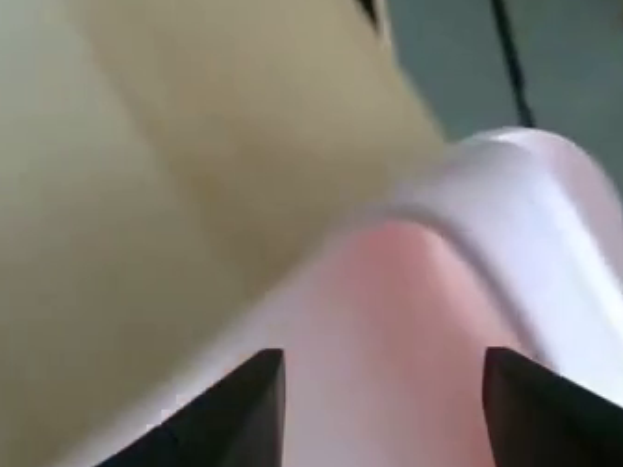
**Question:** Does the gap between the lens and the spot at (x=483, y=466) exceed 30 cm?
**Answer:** No.

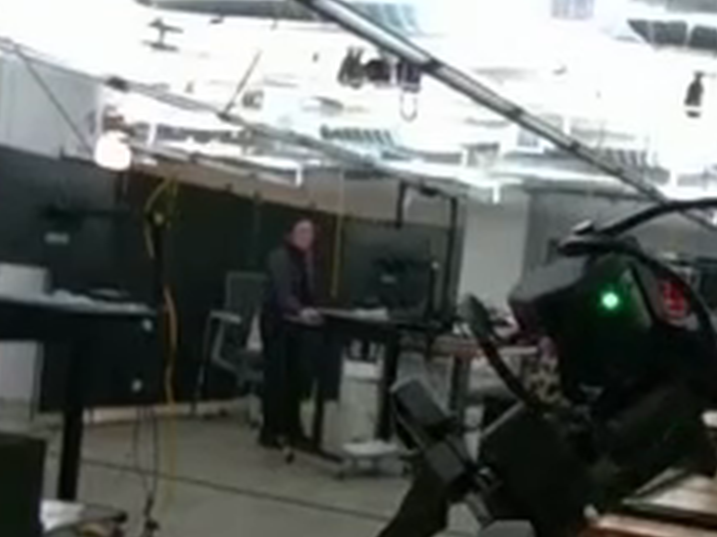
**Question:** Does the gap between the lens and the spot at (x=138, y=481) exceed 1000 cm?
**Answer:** No.

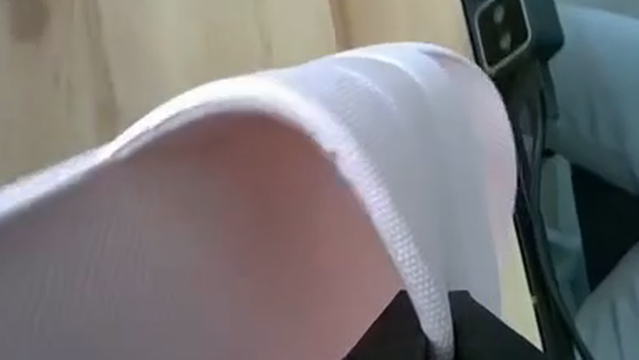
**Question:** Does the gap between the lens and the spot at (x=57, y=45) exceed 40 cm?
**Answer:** No.

